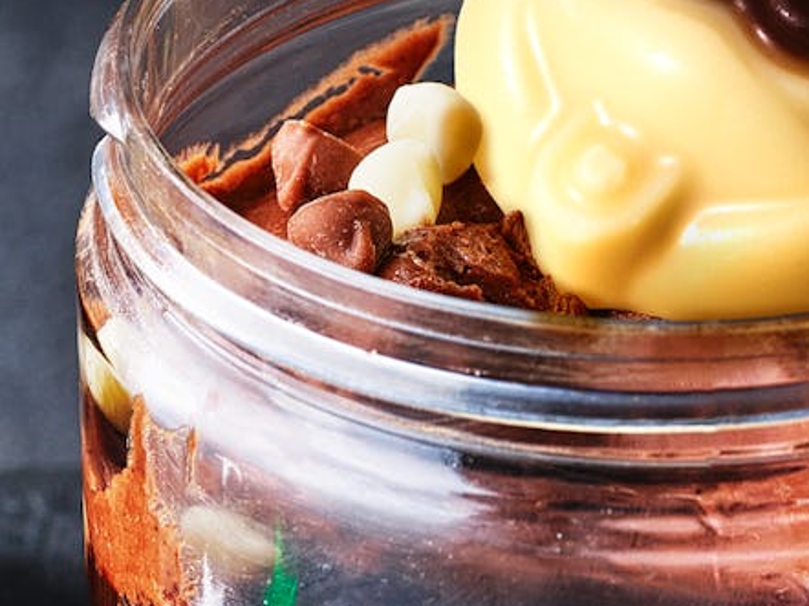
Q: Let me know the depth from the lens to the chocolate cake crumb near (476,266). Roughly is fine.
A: roughly 34 cm
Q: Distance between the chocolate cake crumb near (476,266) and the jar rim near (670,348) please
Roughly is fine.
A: roughly 3 cm
